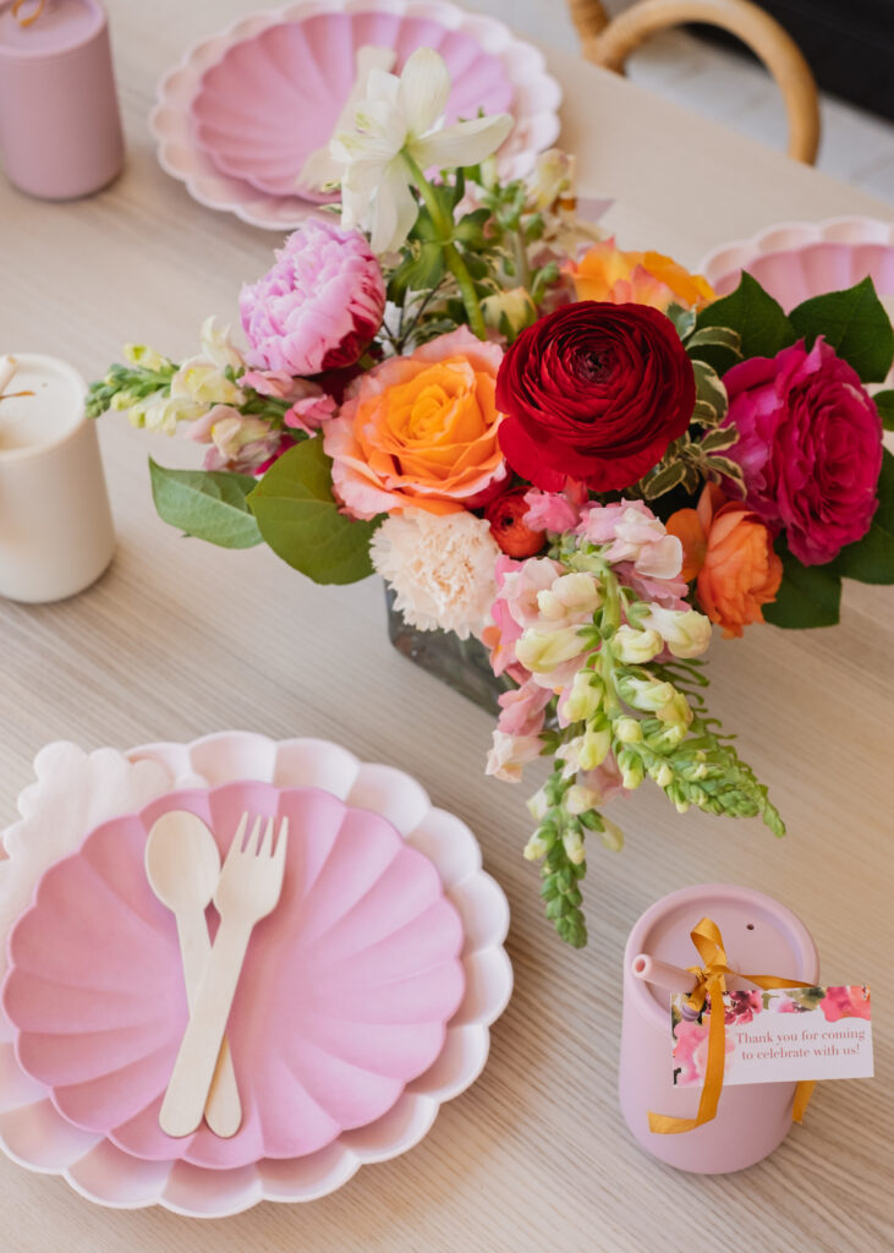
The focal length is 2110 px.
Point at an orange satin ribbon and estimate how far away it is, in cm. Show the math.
Pixel: (719, 1029)
Edges: (708, 1121), (717, 924)
Size in pixels = √((717 − 708)² + (1121 − 924)²) = 197 px
Real size ≈ 8.1 cm
Depth = focal length × real size ÷ size in pixels = 2110 × 8.1 ÷ 197 = 86.8 cm
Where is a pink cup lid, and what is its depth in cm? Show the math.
Pixel: (739, 931)
Edges: (626, 948), (806, 929)
Size in pixels = √((806 − 626)² + (948 − 929)²) = 181 px
Real size ≈ 7.8 cm
Depth = focal length × real size ÷ size in pixels = 2110 × 7.8 ÷ 181 = 90.9 cm
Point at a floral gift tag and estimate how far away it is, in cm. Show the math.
Pixel: (779, 1037)
Edges: (674, 1041), (872, 1029)
Size in pixels = √((872 − 674)² + (1041 − 1029)²) = 198 px
Real size ≈ 8.0 cm
Depth = focal length × real size ÷ size in pixels = 2110 × 8.0 ÷ 198 = 85.3 cm
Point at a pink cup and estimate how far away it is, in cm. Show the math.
Pixel: (651, 1027)
Edges: (689, 1169), (722, 884)
Size in pixels = √((722 − 689)² + (1169 − 884)²) = 287 px
Real size ≈ 12.4 cm
Depth = focal length × real size ÷ size in pixels = 2110 × 12.4 ÷ 287 = 91.2 cm
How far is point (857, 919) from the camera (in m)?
1.04
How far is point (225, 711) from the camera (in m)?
1.12
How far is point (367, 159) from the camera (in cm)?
91.8
